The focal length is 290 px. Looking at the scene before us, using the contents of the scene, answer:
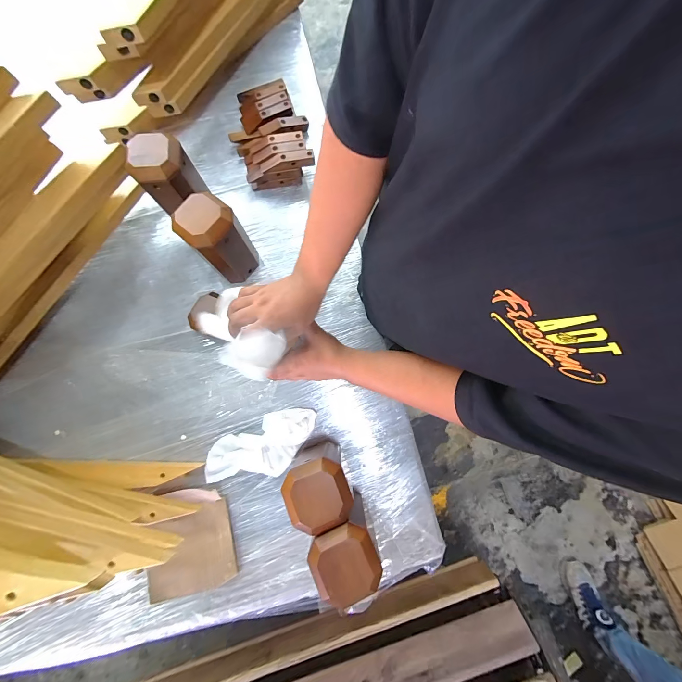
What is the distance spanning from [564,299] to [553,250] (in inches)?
1.26

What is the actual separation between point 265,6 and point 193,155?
0.44 metres

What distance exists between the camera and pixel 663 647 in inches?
52.48

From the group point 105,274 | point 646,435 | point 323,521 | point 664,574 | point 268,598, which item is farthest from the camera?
point 664,574

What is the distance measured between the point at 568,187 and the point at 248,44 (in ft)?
3.46

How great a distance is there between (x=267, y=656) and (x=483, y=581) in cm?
60.3

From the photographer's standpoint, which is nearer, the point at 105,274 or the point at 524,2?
the point at 524,2

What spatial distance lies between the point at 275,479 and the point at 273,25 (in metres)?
1.20

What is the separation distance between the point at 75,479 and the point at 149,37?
2.840 ft

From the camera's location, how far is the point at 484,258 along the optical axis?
8.74 inches

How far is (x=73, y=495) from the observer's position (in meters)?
0.53

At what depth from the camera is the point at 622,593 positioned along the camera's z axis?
1.37 metres

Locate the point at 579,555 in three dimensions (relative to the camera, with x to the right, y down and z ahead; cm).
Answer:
(111.9, 100.4, 136.9)

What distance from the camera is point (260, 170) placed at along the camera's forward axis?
69.2cm

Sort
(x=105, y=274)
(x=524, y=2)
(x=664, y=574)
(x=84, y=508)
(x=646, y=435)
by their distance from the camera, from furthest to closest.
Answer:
(x=664, y=574) > (x=105, y=274) > (x=84, y=508) > (x=646, y=435) > (x=524, y=2)

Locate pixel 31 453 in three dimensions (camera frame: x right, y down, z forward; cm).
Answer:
(-67.0, 24.5, 63.3)

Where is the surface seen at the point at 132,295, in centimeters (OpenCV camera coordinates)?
(-49.4, -10.9, 69.2)

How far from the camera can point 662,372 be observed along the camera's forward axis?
168 mm

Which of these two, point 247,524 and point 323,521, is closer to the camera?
point 323,521

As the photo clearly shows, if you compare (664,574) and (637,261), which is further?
(664,574)

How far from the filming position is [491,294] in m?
0.23

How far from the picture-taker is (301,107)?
2.654 ft

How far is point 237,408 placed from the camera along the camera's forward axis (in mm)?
639
